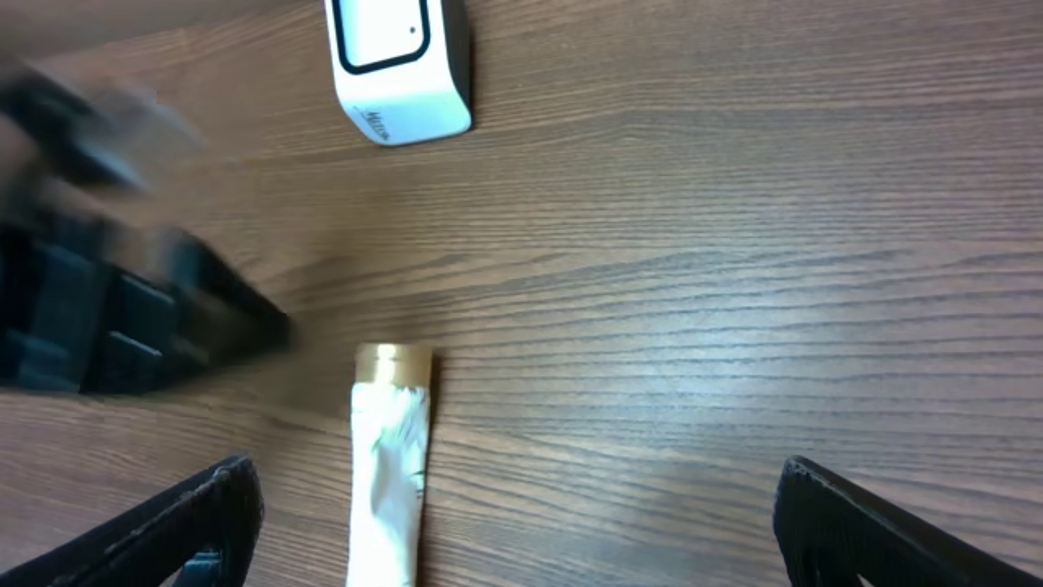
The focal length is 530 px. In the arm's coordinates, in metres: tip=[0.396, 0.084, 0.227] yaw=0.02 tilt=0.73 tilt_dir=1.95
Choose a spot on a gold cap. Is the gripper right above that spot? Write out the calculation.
Gold cap: pixel (388, 364)
Spot straight below the gripper: (639, 441)
Gap right in the image ≈ -0.146 m
Gap up in the image ≈ 0.046 m
Image right, in the arm's axes = (cos(yaw), sin(yaw)) = (cos(0.02), sin(0.02)) = (1.000, 0.020)
Image up, in the arm's axes = (-sin(yaw), cos(yaw)) = (-0.020, 1.000)
Move = gap right × image right + gap up × image up = -0.146 × (1.000, 0.020) + 0.046 × (-0.020, 1.000) = (-0.147, 0.043) m
Target = tip + move = (0.396, 0.084) + (-0.147, 0.043) = (0.249, 0.127) m
Distance to move = √((-0.147)² + 0.043²) = 0.153 m
Lined up (within 0.02 m)? 0.153 ≥ 0.02, so no
